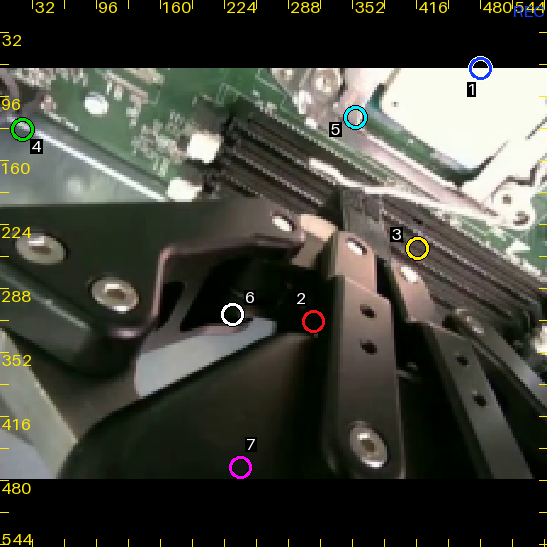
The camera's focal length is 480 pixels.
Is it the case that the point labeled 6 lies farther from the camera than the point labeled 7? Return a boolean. true
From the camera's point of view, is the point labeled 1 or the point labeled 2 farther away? the point labeled 1
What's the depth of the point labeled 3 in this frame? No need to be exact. approximately 18 cm
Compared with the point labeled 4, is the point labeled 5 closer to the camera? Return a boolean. true
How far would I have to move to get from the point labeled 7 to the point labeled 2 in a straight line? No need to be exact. approximately 5 cm
